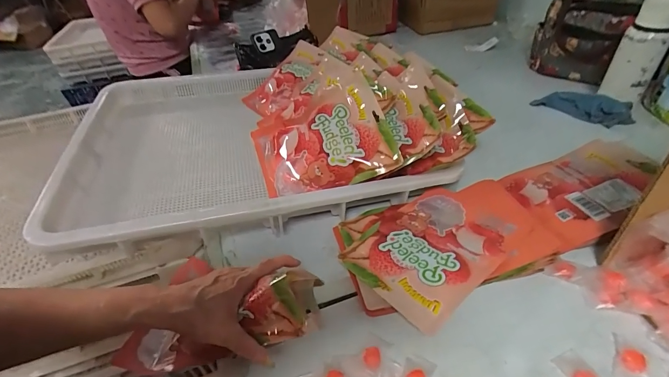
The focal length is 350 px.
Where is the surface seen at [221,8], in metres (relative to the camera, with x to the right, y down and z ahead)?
(-0.479, -0.761, 1.464)

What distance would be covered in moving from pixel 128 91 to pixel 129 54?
557 millimetres

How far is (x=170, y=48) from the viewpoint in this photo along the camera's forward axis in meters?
1.223

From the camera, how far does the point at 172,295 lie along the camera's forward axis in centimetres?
34.0

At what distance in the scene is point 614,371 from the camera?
0.363 meters

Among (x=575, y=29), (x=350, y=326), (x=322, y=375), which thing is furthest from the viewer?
(x=575, y=29)

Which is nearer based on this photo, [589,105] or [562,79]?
[589,105]

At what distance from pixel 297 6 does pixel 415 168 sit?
84.0cm

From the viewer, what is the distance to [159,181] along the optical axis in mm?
596

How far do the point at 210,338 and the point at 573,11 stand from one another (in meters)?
1.020

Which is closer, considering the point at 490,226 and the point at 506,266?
the point at 506,266

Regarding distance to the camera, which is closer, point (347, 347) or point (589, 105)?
point (347, 347)

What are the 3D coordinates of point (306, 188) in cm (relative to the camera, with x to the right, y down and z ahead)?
(-4.2, 0.0, 52.4)

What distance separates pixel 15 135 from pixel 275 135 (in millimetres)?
672

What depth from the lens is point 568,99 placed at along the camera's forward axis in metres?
0.759

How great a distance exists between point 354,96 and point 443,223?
0.742 feet

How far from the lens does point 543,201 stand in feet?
1.698

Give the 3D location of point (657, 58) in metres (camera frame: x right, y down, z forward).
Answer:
(0.635, -0.256, 0.678)

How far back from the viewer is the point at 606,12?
2.647 ft

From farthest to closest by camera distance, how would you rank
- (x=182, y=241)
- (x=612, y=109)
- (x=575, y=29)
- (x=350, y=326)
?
(x=575, y=29) > (x=612, y=109) > (x=182, y=241) > (x=350, y=326)

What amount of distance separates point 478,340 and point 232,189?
1.336 ft

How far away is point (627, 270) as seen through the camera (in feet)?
1.403

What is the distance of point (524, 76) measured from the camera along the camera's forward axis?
96.9 centimetres
